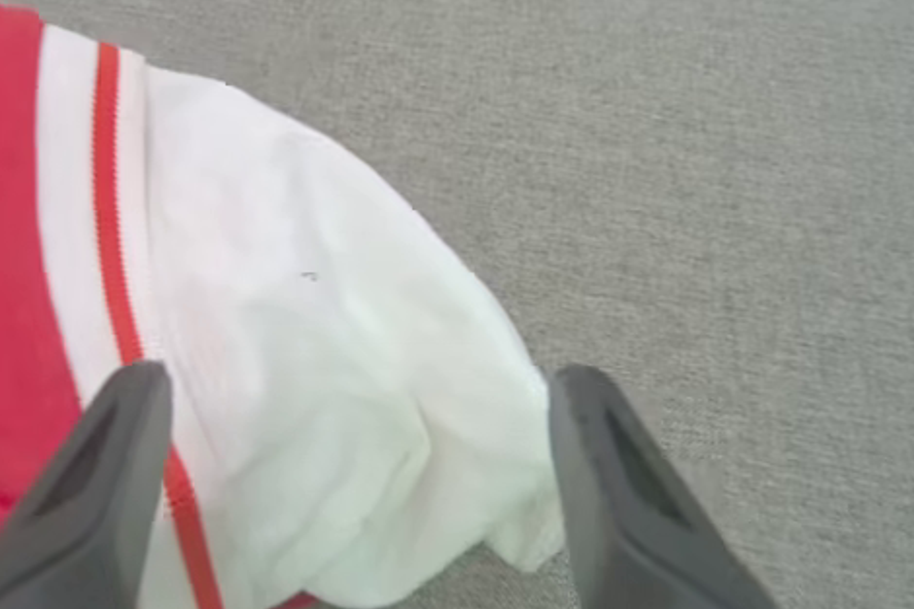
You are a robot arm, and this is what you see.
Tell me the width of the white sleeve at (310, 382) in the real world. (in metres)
0.050 m.
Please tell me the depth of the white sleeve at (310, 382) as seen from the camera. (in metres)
0.140 m.
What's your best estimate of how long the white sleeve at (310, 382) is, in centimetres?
8.1 cm.
